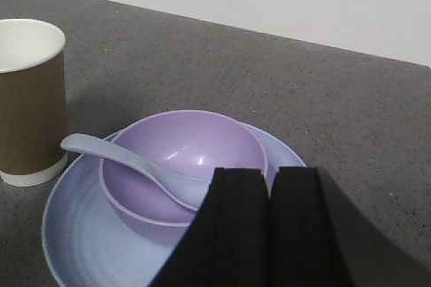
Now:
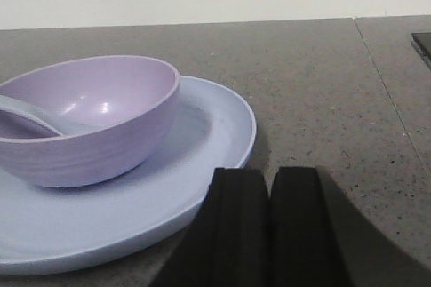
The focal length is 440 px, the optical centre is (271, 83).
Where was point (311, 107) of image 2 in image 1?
[370, 189]
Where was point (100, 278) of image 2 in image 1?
out of view
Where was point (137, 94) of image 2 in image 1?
[225, 152]
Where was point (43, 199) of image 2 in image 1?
[144, 246]
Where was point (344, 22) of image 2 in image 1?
[420, 72]
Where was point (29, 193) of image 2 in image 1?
[133, 235]
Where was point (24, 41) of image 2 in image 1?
[125, 22]
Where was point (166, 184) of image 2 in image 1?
hidden
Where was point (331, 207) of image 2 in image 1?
on the gripper
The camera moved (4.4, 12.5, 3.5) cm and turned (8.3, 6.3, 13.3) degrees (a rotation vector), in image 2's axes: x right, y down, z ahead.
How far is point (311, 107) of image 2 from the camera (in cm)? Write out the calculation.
Same point in image 1: (370, 189)
Lens distortion: small
Without the rotation = (370, 189) rotated by (-8.3, -6.3, -13.3) degrees = (353, 235)
Disparity in y = 235 − 107 = 128 px
Pixels from centre = 235 − 83 = 152 px
Depth = (focal length × move down − pixels from centre × move ahead) / disparity = (440 × 12.5 − 152 × 3.5) / 128 = (5500 − 532) / 128 = 4968 / 128 = 38.8 cm
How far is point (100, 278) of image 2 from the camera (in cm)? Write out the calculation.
Same point in image 1: out of view, so can't triangulate
Estimated depth ≈ 22.1 cm
